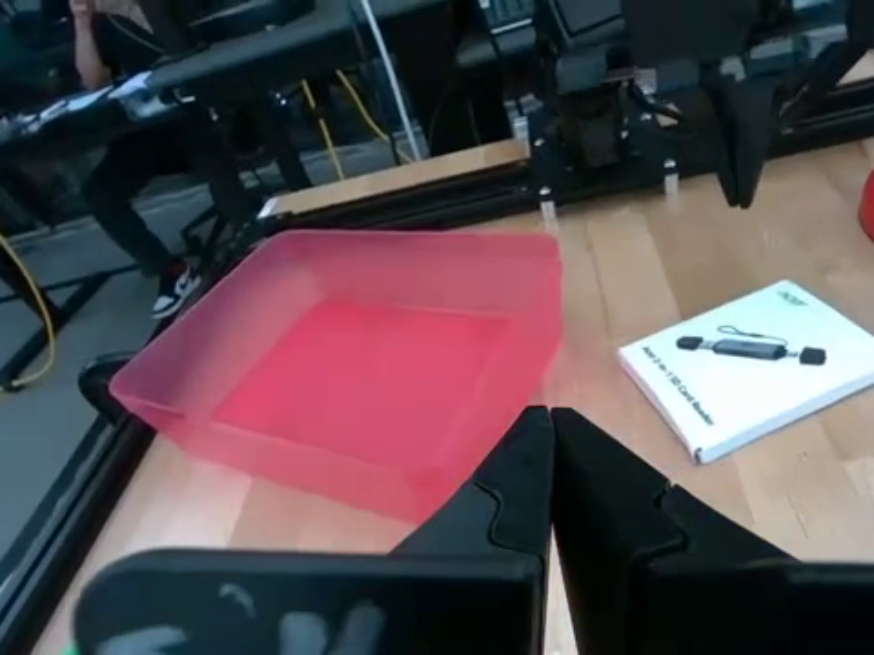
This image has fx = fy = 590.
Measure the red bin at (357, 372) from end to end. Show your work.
True size ≈ 27.5 cm
Opposite edges: (117, 374), (545, 378)
Size in pixels = √((545 − 117)² + (378 − 374)²) = 428 px
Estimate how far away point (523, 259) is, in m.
0.39
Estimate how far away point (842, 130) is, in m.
0.48
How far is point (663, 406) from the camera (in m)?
0.32
